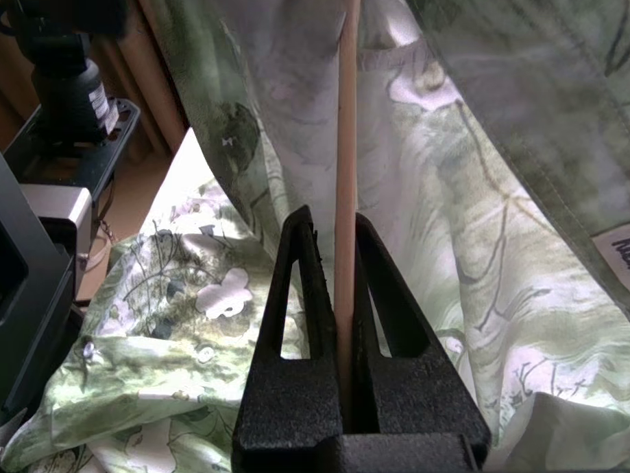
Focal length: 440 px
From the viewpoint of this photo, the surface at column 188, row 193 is 43.1 cm away.
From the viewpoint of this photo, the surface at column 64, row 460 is 30.6 cm away.
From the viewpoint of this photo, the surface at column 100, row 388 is 33.6 cm away.
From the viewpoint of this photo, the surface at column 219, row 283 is 38.5 cm away.
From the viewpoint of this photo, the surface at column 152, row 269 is 40.3 cm away.
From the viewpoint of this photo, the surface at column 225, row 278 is 38.8 cm away.
